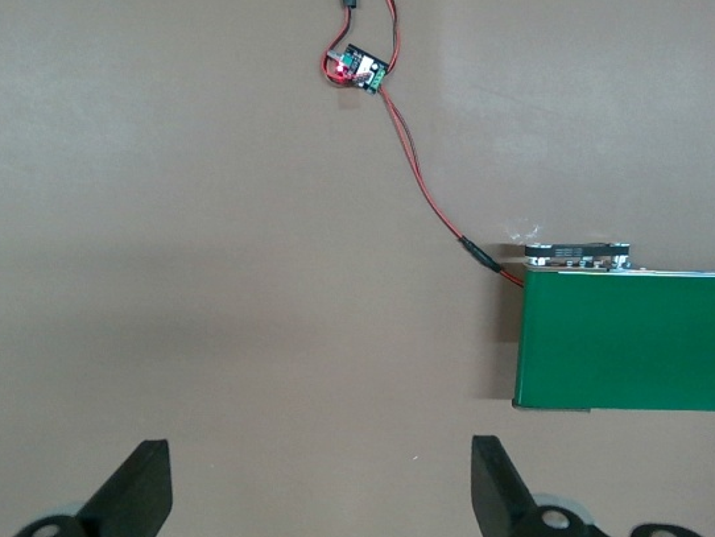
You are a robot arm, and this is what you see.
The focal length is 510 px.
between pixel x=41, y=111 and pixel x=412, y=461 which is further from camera pixel x=412, y=461
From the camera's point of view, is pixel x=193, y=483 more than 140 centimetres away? nope
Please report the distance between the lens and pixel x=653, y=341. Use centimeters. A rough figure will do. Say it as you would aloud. fifty-four centimetres
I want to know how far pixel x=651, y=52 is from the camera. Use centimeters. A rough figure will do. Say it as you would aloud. fifty-five centimetres
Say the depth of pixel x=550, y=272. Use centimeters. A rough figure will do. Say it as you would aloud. fifty-two centimetres
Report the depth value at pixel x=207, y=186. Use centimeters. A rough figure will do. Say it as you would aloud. fifty-seven centimetres
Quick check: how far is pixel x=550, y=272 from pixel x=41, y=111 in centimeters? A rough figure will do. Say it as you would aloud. fifty-seven centimetres
